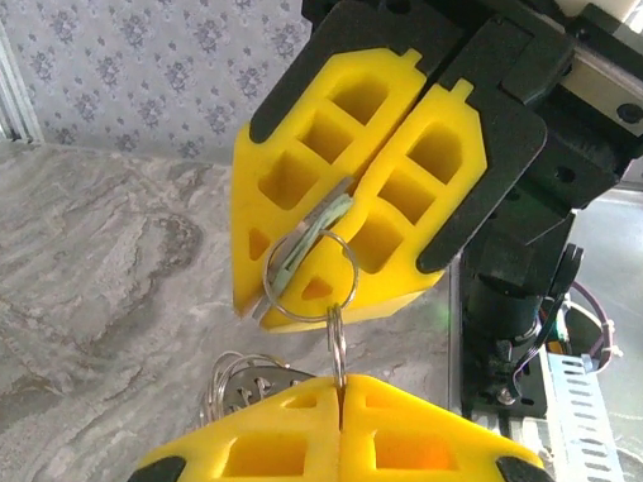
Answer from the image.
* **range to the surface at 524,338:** 0.450 metres
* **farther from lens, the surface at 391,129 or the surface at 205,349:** the surface at 205,349
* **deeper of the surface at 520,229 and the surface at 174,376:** the surface at 174,376
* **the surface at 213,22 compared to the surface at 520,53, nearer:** the surface at 520,53
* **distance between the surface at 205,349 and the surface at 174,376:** 0.037 metres
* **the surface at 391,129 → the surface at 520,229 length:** 0.072 metres
